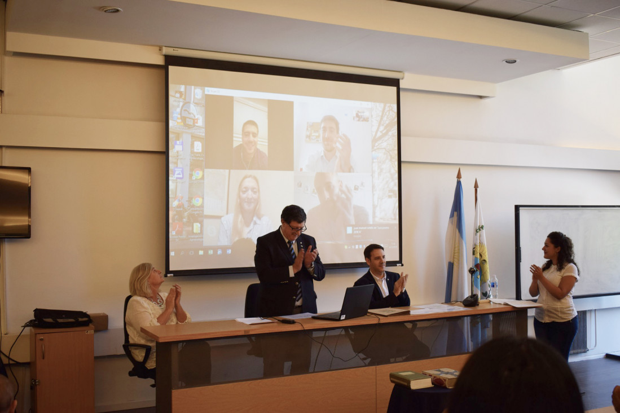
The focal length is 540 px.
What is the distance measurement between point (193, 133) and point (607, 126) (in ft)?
19.0

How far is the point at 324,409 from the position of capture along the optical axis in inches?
139

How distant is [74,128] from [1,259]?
1.26m

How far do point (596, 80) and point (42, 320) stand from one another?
7377mm

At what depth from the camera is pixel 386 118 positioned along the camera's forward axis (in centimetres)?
595

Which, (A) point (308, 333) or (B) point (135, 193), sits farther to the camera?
(B) point (135, 193)

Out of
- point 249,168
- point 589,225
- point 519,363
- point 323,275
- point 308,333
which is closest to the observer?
point 519,363

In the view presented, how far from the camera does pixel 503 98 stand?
6.86 m

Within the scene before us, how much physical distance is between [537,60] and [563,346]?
2.92 m

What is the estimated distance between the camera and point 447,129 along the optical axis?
649 cm

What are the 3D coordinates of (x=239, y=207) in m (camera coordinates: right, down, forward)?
(-0.68, 0.01, 5.25)

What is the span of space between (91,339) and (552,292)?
12.7 ft

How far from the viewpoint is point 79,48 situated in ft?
15.5

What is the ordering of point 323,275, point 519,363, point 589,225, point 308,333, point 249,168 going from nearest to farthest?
point 519,363 → point 308,333 → point 323,275 → point 249,168 → point 589,225

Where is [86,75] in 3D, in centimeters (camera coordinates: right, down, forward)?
(-201, -117, 486)

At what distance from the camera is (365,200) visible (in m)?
5.82

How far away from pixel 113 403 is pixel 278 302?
1.93 metres

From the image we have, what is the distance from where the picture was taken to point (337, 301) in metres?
5.77

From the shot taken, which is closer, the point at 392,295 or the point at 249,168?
the point at 392,295

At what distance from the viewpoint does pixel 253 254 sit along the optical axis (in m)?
5.29

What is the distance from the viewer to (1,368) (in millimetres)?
3977

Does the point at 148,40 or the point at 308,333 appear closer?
the point at 308,333

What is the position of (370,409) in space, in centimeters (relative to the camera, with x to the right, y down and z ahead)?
(41, 138, 369)
